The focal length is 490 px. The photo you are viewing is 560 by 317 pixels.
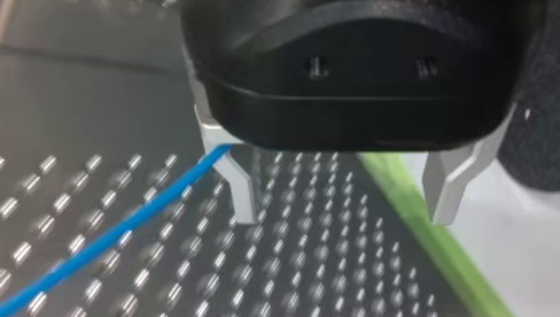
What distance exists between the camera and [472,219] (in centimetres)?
43.0

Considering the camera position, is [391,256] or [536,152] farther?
[536,152]

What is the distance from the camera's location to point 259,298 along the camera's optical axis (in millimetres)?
229

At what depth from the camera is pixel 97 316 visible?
0.182 m

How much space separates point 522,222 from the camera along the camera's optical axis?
497 millimetres

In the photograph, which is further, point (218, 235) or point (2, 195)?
point (218, 235)

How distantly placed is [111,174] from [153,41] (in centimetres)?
12.3

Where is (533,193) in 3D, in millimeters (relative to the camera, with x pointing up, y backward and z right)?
(-43, -581, 309)

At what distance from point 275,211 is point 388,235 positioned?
94mm

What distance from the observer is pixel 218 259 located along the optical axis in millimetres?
231

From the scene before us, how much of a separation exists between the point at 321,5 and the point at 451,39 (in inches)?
0.80

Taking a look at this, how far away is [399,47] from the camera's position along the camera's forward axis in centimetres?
7.5

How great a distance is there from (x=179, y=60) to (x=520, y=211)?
1.304ft

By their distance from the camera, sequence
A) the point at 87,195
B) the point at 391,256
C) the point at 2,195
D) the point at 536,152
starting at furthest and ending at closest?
the point at 536,152 → the point at 391,256 → the point at 87,195 → the point at 2,195

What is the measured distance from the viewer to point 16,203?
0.642ft

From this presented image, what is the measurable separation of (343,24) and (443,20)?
0.015 metres

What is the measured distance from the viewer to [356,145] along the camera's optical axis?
0.308 feet

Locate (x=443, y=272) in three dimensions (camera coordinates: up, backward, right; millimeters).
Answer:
(-81, -336, 115)

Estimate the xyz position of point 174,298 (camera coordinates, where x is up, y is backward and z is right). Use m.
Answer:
(-0.059, -0.205, -0.044)

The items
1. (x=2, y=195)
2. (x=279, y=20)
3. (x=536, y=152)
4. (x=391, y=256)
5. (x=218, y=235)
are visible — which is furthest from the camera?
(x=536, y=152)

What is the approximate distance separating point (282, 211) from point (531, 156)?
0.429 metres

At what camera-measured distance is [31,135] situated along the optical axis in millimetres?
221

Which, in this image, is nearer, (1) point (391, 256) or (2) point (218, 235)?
(2) point (218, 235)
